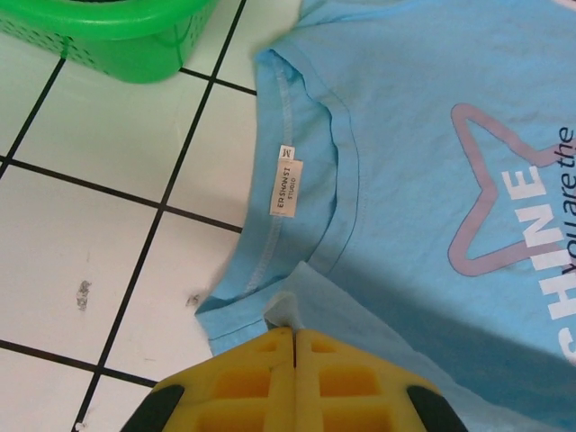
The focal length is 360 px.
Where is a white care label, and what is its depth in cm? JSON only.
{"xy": [286, 184], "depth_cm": 24.2}
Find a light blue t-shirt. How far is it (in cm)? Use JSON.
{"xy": [425, 112], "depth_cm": 27.3}
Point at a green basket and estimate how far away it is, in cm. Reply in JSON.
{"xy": [130, 49], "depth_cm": 18.6}
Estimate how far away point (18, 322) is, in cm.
19.9
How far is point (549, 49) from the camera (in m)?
0.31
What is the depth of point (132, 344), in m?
0.20
